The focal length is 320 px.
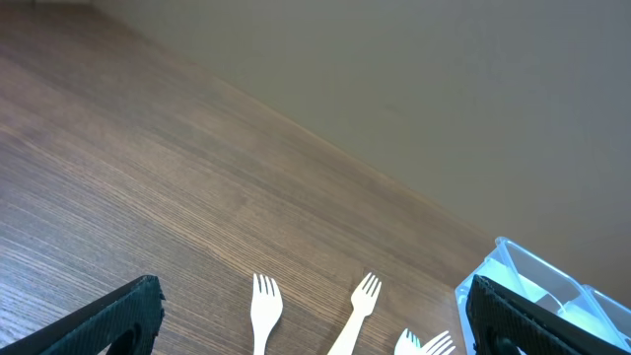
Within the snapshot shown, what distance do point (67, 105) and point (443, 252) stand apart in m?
0.550

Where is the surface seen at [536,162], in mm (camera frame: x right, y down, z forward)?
(387, -28, 556)

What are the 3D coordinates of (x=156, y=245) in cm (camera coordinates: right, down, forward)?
(-14.1, 5.9, 28.1)

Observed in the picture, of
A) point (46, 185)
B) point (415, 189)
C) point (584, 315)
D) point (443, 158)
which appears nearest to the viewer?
point (46, 185)

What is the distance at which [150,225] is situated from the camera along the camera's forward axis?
0.966 ft

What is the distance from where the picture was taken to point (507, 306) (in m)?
0.075

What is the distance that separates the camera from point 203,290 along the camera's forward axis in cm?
27.0

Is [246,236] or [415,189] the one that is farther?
[415,189]

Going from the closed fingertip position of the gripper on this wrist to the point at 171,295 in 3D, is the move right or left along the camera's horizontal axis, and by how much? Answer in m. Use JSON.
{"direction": "left", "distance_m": 0.114}

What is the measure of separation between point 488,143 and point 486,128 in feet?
0.094

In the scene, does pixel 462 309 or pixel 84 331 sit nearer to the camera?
pixel 84 331

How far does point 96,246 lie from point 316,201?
268 mm

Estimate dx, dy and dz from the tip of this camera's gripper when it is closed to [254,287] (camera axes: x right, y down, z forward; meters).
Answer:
(-0.053, 0.063, 0.187)

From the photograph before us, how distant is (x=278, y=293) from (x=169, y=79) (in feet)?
1.344

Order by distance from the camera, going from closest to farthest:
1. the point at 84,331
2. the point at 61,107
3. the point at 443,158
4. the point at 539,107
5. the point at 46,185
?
1. the point at 84,331
2. the point at 46,185
3. the point at 61,107
4. the point at 539,107
5. the point at 443,158

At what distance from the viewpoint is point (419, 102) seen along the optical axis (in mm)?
550

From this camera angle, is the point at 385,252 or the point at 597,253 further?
the point at 597,253

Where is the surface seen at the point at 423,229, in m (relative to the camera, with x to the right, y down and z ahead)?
(0.182, 0.087, 0.542)

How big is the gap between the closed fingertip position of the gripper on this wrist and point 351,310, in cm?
25.9

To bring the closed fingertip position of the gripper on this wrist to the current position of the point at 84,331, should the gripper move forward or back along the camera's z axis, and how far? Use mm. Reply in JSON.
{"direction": "back", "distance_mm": 30}

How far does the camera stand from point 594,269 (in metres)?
0.634

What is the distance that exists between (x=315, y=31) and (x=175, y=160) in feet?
1.032

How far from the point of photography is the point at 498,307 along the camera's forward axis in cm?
7.9

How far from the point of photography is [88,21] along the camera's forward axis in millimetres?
545

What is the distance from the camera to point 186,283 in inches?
10.54

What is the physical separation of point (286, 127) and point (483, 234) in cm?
44.8

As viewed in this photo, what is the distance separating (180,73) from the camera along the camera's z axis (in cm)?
56.1
